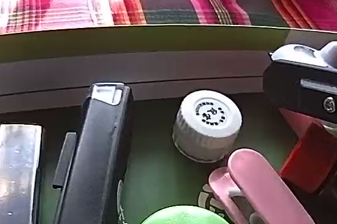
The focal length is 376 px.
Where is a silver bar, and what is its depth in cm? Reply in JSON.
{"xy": [14, 191], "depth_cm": 12.5}
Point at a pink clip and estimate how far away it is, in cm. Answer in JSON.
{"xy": [267, 209], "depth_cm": 12.8}
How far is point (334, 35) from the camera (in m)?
0.198
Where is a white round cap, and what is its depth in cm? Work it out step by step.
Position in the image: (207, 118)
Endpoints: (193, 160), (219, 93)
Span in the image = sqrt((219 - 193)**2 + (160 - 93)**2) = 72 px
Physical span ~ 3.2 cm
Depth = focal length * physical span / span in the image = 376 * 3.2 / 72 = 16.7 cm
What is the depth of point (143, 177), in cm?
15.3
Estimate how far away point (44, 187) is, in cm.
13.9
